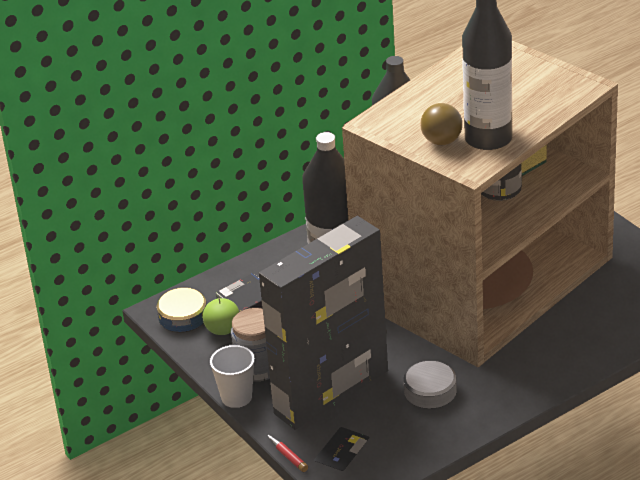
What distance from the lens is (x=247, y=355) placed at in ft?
10.454

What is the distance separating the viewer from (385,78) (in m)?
3.427

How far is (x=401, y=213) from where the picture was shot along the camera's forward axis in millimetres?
3171

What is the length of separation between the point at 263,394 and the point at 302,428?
10.7 cm

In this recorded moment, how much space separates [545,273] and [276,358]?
1.861ft

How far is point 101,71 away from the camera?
11.760ft

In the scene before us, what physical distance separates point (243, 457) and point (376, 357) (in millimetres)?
864

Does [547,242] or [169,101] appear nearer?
[547,242]

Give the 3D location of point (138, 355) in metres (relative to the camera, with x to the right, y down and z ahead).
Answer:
(-0.368, 0.234, 3.989)

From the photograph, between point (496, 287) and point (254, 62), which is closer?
point (496, 287)

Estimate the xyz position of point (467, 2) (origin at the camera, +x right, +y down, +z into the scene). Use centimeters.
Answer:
(40.0, -64.4, 534.1)

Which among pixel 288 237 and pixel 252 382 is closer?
pixel 252 382

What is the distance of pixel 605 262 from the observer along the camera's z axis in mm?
3427

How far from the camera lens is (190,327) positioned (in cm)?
334.6

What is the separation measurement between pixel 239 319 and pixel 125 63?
2.118 feet

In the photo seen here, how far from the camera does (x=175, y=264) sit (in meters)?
3.927

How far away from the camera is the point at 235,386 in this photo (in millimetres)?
3157

